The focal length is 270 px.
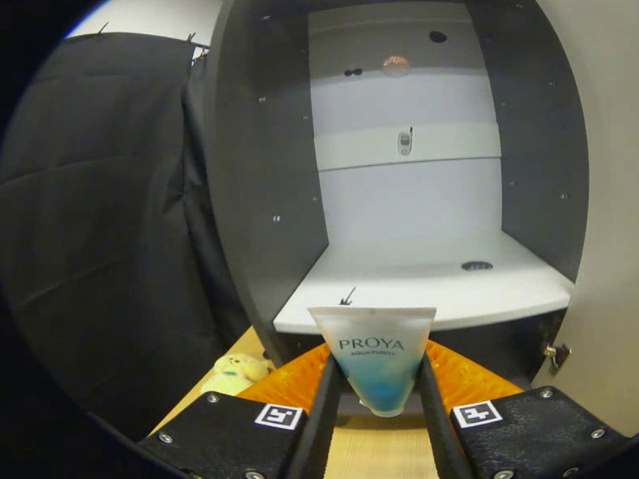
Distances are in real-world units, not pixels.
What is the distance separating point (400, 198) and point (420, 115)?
182mm

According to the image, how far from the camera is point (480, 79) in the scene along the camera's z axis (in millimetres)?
340

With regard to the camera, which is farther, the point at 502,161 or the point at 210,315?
the point at 210,315

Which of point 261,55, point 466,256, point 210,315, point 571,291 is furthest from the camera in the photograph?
point 210,315

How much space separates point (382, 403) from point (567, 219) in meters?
0.285

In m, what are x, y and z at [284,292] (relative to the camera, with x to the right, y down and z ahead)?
(-0.044, 0.072, 0.313)

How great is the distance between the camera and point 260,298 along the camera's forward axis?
0.259 meters

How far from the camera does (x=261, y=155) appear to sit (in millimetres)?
282

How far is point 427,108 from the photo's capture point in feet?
1.283

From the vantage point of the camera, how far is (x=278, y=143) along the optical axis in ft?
1.059

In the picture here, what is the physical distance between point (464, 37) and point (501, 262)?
50.5 centimetres

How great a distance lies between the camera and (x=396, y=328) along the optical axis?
4.02 inches

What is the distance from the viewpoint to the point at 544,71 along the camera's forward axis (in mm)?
164

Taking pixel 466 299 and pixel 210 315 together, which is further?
pixel 210 315

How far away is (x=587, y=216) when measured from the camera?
159 millimetres

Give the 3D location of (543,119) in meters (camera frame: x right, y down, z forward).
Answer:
(0.265, -0.174, 0.208)

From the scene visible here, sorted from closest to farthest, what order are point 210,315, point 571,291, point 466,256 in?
point 571,291
point 466,256
point 210,315

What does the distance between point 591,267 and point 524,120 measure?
26.3cm

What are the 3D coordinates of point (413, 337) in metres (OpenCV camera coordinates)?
(0.038, 0.048, 0.102)

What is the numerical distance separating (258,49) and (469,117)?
374 mm

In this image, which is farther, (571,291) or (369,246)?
(369,246)

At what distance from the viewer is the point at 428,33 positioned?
13.27 inches

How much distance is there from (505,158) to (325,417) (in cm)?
48.1
